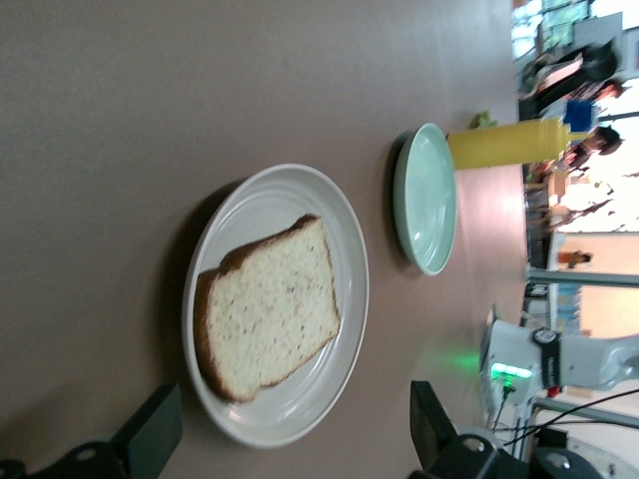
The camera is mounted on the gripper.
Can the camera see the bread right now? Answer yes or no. Yes.
